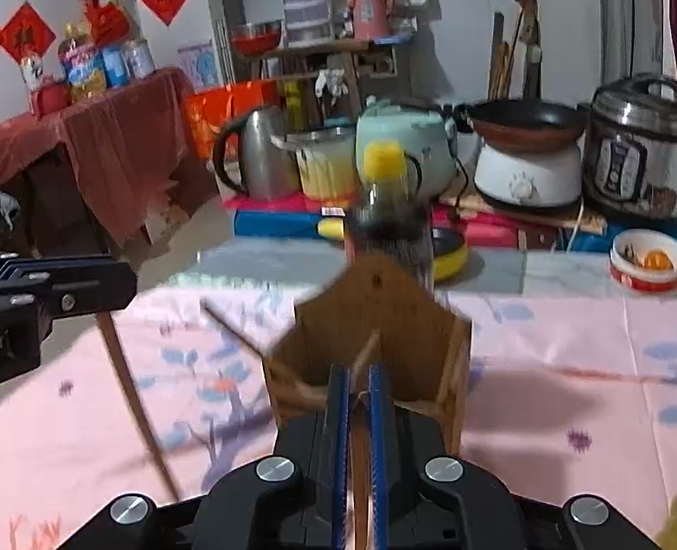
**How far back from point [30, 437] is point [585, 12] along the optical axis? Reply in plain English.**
120.6cm behind.

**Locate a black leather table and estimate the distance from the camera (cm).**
I can't answer that: there isn't a black leather table in the photo.

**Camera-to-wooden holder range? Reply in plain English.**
The depth is 34.7cm.

